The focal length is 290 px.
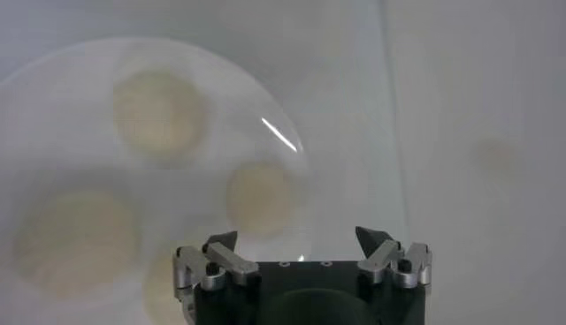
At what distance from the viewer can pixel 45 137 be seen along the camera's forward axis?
0.760 ft

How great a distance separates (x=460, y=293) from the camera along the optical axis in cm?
42.5

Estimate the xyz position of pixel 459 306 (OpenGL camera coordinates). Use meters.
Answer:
(0.257, -0.205, -0.426)

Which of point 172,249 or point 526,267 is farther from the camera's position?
point 526,267

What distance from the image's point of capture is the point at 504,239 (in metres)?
0.38

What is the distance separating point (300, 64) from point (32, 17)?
281 mm

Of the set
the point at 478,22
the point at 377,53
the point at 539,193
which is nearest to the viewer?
the point at 539,193

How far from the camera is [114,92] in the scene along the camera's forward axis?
10.27 inches

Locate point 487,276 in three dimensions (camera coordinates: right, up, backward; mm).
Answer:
(277, -149, -395)

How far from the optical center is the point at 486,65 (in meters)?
0.40

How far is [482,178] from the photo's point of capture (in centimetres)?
40.0

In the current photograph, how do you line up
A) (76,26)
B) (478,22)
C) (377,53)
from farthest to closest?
(377,53) > (478,22) > (76,26)

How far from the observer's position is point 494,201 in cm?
38.7

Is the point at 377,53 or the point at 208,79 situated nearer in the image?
the point at 208,79

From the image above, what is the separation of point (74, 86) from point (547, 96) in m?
0.50

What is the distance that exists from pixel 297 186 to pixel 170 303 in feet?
0.58

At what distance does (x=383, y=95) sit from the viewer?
486mm

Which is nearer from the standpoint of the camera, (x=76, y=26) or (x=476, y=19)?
(x=76, y=26)

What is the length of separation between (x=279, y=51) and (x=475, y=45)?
0.28 meters

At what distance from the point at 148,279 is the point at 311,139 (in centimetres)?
24.9

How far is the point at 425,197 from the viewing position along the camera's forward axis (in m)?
0.47

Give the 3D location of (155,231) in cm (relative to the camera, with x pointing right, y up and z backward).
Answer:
(-12.2, -6.0, -27.2)
